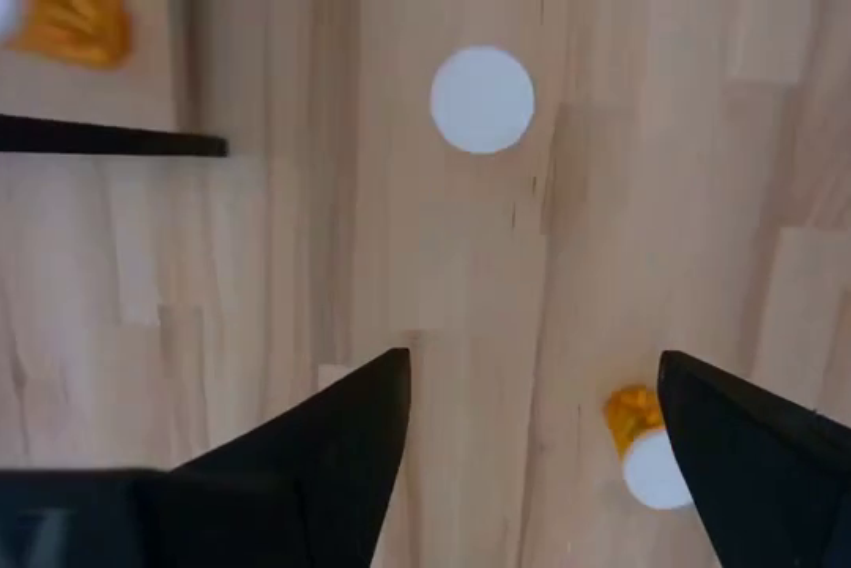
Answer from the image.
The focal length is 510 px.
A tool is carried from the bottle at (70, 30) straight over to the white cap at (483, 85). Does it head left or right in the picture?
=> right
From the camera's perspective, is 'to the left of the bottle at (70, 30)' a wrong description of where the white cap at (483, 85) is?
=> yes
